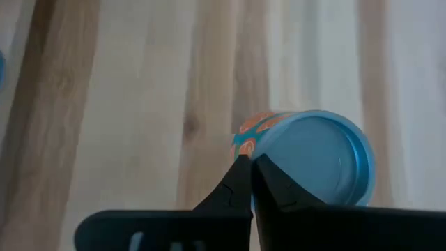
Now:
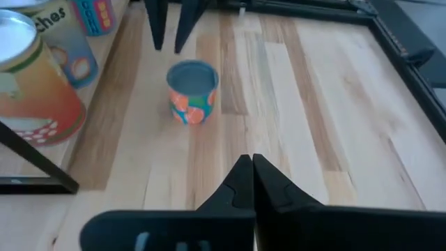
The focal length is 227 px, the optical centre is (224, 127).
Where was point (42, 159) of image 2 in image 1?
out of view
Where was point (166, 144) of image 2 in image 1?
[143, 190]
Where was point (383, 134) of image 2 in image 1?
out of view
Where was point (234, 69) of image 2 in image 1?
[259, 38]
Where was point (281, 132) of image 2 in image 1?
hidden
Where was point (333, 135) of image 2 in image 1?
[401, 171]
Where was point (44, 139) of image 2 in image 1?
out of view
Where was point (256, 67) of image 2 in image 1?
[297, 33]
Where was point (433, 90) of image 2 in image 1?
out of view
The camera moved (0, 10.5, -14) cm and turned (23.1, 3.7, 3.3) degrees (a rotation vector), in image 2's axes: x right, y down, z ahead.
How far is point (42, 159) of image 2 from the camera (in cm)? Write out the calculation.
Same point in image 1: out of view, so can't triangulate
Depth by eye ~ 18.0 cm
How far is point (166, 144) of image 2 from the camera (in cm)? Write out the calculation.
Same point in image 1: (143, 190)
Lens distortion: small
With the camera's turn undone = (143, 190) rotated by (-23.1, -3.7, -3.3) degrees = (112, 319)
Shift in y = 319 - 144 = 175 px
Pixels from centre = 319 - 127 = 192 px
Depth = (focal length * move down - pixels from centre * move ahead) / shift = (227 * 10.5 - 192 * (-14)) / 175 = (2383.5 - (-2688)) / 175 = 5071.5 / 175 = 29.0 cm
